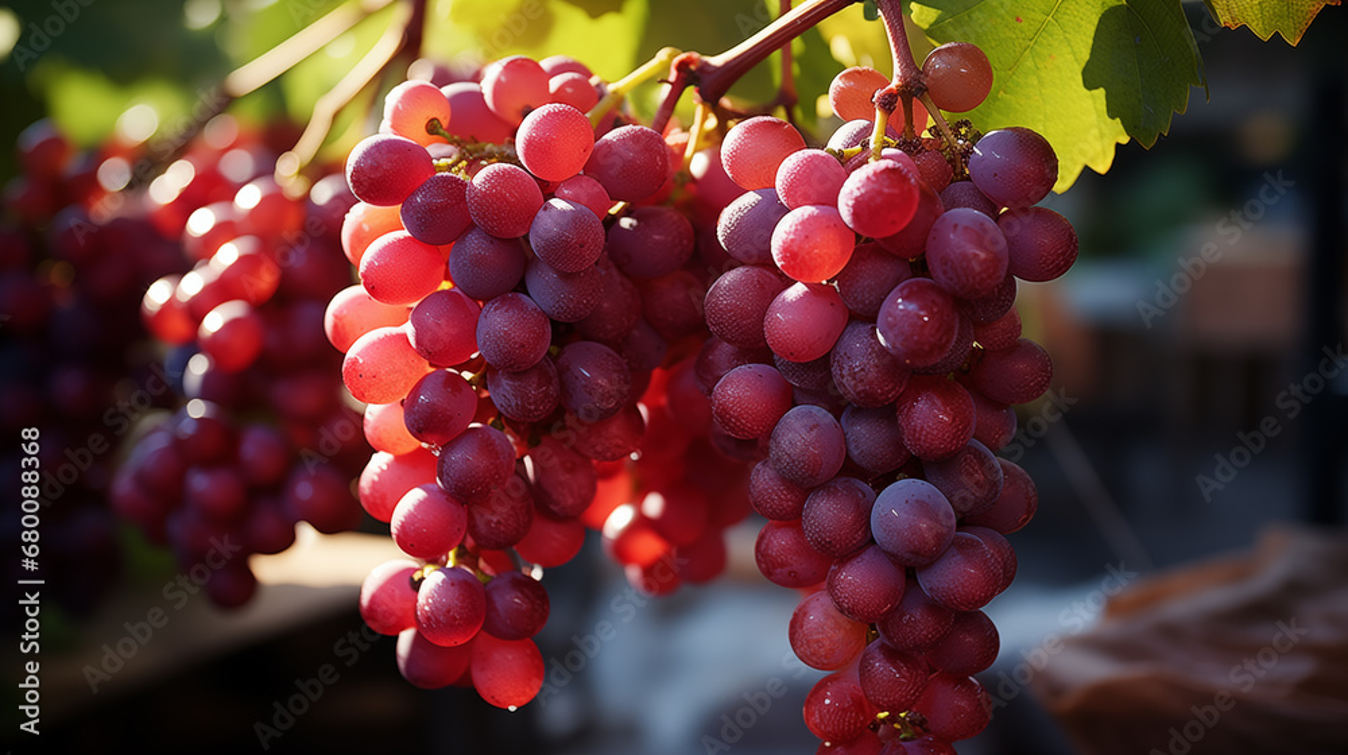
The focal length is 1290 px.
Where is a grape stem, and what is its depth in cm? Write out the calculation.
Pixel: (631, 84)
Edge pixels: (589, 117), (674, 49)
Size in pixels = √((674 − 589)² + (117 − 49)²) = 109 px
Actual size ≈ 2.9 cm
Depth = focal length × actual size ÷ size in pixels = 1290 × 2.9 ÷ 109 = 34.3 cm
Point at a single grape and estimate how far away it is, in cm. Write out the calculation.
Pixel: (967, 254)
Edge pixels: (949, 210), (983, 295)
Size in pixels = √((983 − 949)² + (295 − 210)²) = 92 px
Actual size ≈ 2.0 cm
Depth = focal length × actual size ÷ size in pixels = 1290 × 2.0 ÷ 92 = 28.0 cm
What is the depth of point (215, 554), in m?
0.481
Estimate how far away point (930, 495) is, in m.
0.291
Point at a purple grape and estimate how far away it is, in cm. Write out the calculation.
Pixel: (913, 522)
Edge pixels: (893, 483), (932, 561)
Size in pixels = √((932 − 893)² + (561 − 483)²) = 87 px
Actual size ≈ 2.0 cm
Depth = focal length × actual size ÷ size in pixels = 1290 × 2.0 ÷ 87 = 29.7 cm
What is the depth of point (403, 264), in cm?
31.9
